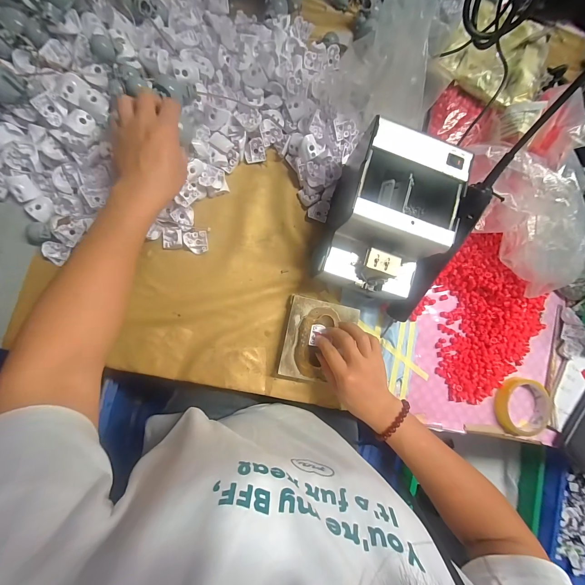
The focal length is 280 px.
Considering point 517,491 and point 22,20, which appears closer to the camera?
point 22,20

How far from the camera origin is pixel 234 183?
43.2 cm

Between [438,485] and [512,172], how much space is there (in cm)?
41.7

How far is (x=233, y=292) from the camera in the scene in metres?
0.416

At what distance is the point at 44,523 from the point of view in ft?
0.509

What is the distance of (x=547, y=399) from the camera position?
48.7 centimetres

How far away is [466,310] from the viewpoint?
47.6 cm

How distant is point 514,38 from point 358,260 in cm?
50.6

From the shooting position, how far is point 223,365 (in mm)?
409

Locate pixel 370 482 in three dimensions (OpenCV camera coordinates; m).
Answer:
(0.071, 0.174, 0.257)

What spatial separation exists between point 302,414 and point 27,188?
0.486 metres

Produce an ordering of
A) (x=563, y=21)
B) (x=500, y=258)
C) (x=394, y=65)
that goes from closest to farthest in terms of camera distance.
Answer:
(x=394, y=65), (x=500, y=258), (x=563, y=21)

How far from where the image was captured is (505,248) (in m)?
0.456

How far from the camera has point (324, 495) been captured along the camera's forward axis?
0.230 meters

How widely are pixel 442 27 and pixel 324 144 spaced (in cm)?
20.2

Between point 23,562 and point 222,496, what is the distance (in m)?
0.101

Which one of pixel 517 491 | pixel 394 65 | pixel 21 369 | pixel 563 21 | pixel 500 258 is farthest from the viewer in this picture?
pixel 517 491

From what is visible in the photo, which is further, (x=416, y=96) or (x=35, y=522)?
(x=416, y=96)

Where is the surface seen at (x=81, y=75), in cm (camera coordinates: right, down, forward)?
(-26.3, -27.0, 34.9)

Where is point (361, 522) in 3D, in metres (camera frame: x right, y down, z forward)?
(0.053, 0.176, 0.216)

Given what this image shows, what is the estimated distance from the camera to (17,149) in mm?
354

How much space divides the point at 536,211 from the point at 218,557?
50.7 cm
